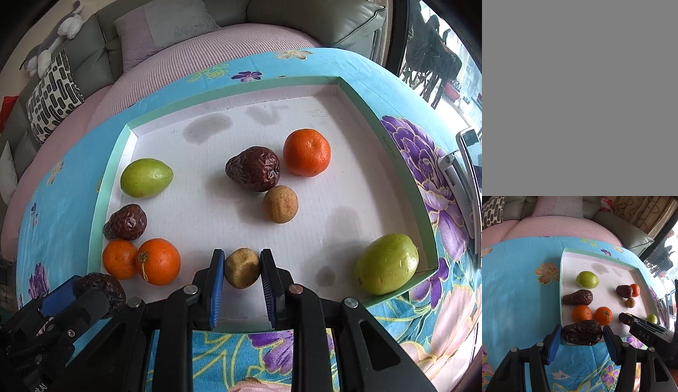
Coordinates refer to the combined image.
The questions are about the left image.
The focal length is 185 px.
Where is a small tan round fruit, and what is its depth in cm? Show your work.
Location: (242, 272)
Edges: (242, 247), (242, 289)
Size in the image = 289 - 247 = 42 px
Physical size ≈ 2.7 cm
Depth = focal length · physical size / size in the image = 185 · 2.7 / 42 = 11.9 cm
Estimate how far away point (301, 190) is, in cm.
14.6
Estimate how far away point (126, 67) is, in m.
0.46
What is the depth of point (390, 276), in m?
0.08
